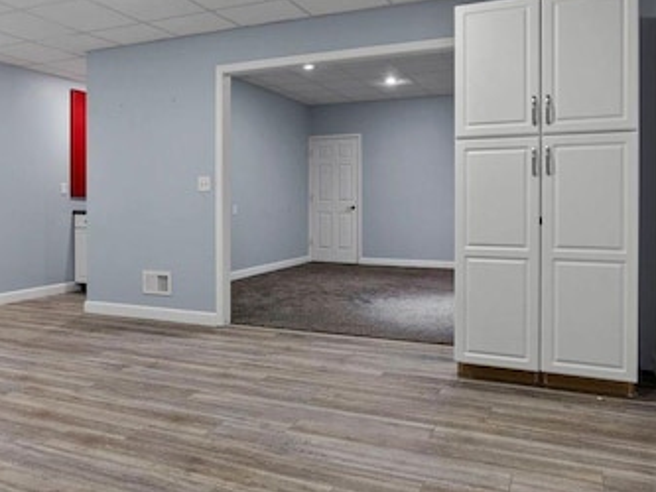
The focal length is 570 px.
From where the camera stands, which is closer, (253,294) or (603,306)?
(603,306)

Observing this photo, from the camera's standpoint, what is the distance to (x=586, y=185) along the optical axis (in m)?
3.18

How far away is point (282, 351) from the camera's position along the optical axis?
13.3 feet

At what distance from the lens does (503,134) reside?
330 centimetres

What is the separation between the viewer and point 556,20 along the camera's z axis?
3.13 m

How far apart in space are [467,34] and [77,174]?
5018mm

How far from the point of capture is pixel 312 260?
937 centimetres

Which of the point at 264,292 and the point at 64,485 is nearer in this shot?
the point at 64,485

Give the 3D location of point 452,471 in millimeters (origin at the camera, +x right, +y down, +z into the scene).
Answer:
(469, 861, 2289)

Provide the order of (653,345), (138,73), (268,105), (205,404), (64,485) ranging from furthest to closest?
(268,105), (138,73), (653,345), (205,404), (64,485)

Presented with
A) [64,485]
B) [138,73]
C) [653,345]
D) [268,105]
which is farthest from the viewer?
[268,105]

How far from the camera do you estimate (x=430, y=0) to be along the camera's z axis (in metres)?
4.04

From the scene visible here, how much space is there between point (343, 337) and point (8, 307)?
11.3 ft

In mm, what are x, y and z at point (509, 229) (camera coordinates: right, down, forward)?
(1032, -105, 3347)

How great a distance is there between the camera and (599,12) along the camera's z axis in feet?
10.0

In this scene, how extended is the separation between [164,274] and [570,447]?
362 centimetres

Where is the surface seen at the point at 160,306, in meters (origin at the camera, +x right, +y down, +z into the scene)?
(-1.53, 0.53, 5.11)

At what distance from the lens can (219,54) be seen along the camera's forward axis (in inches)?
186

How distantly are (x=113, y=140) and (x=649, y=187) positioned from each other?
4.34 m

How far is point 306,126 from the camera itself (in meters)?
9.10

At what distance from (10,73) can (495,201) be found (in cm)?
514

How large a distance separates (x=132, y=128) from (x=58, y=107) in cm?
187

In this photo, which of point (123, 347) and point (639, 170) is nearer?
point (639, 170)
